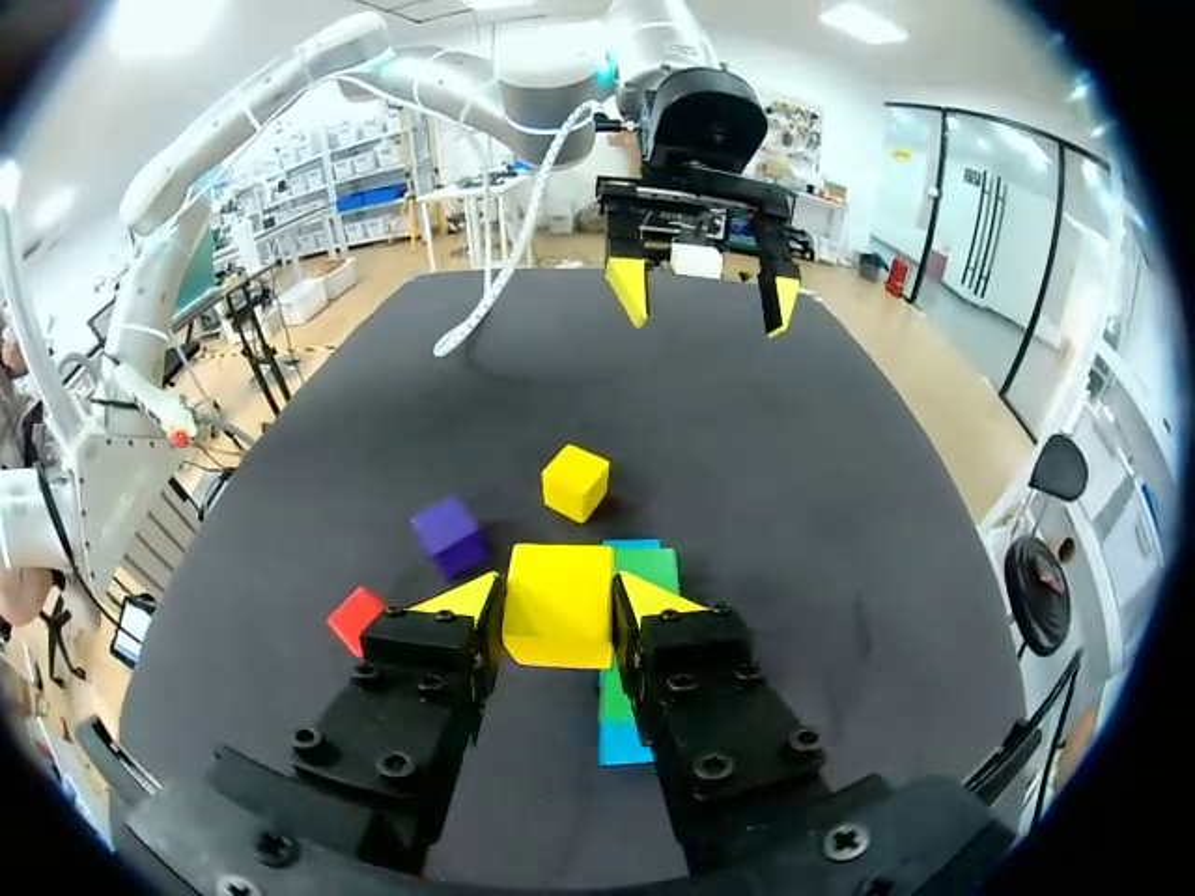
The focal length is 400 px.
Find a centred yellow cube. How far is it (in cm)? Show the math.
Pixel: (579, 475)
Endpoints: (560, 511), (589, 453)
Span in the image = sqrt((589 - 560)**2 + (511 - 453)**2) = 65 px
Actual span ~ 4.0 cm
Depth = focal length * actual span / span in the image = 400 * 4.0 / 65 = 24.6 cm
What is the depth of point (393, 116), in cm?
279.7
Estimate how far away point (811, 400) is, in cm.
33.3
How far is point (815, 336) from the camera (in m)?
0.430
